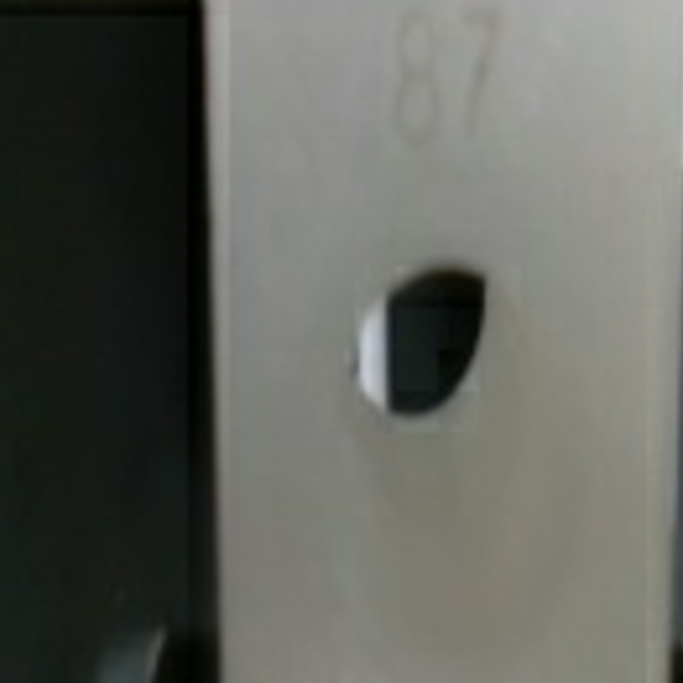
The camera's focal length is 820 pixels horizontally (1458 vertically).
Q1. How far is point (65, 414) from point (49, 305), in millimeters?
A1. They're about 17 millimeters apart.

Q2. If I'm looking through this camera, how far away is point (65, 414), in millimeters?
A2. Approximately 215 millimeters.

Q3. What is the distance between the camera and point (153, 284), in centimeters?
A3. Its depth is about 21.2 centimeters.

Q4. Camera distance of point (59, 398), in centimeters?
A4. Roughly 21.4 centimeters.

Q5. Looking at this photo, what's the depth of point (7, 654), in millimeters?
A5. I'd say 223 millimeters.

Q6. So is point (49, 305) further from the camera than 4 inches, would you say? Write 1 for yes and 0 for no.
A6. 1

